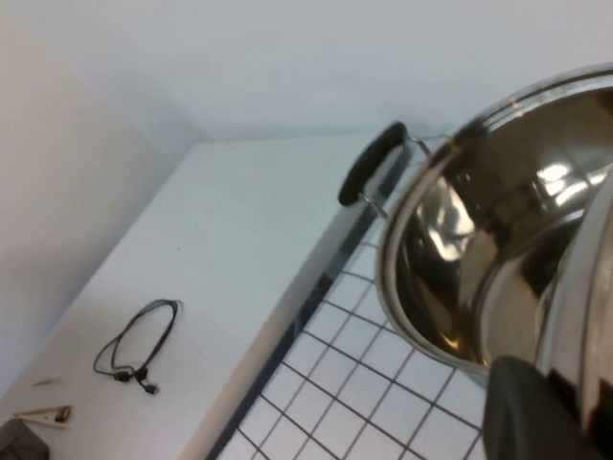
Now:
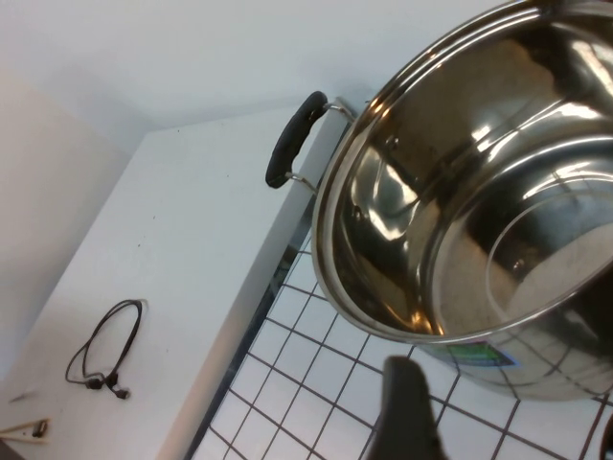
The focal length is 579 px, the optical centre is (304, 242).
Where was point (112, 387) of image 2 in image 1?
[141, 381]
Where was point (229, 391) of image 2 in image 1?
[260, 396]
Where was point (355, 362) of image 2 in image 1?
[392, 382]
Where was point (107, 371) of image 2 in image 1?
[137, 365]
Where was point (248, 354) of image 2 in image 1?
[282, 363]
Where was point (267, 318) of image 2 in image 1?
[304, 331]
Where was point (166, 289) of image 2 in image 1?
[204, 293]
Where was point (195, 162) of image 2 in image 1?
[246, 177]
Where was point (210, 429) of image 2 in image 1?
[238, 431]
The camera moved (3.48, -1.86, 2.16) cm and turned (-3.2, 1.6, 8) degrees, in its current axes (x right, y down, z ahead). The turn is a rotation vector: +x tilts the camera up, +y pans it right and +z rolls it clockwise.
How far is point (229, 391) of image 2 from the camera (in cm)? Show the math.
Match in image 1: (260, 396)
Lens distortion: small
With the camera's turn undone = (260, 396) rotated by (3.2, -1.6, -8) degrees = (264, 368)
Disparity in x = 264 − 229 = 35 px
Pixels from centre = 264 − 304 = -40 px
Depth = (focal length × move right − pixels from centre × move ahead) / disparity = (579 × 3.48 − (-40) × 2.16) / 35 = (2014.92 − (-86.4)) / 35 = 2101.32 / 35 = 60.0 cm
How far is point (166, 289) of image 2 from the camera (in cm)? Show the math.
Match in image 1: (204, 293)
Lens distortion: small
With the camera's turn undone = (204, 293) rotated by (3.2, -1.6, -8) degrees = (194, 275)
Disparity in x = 194 − 166 = 28 px
Pixels from centre = 194 − 304 = -110 px
Depth = (focal length × move right − pixels from centre × move ahead) / disparity = (579 × 3.48 − (-110) × 2.16) / 28 = (2014.92 − (-237.6)) / 28 = 2252.52 / 28 = 80.4 cm
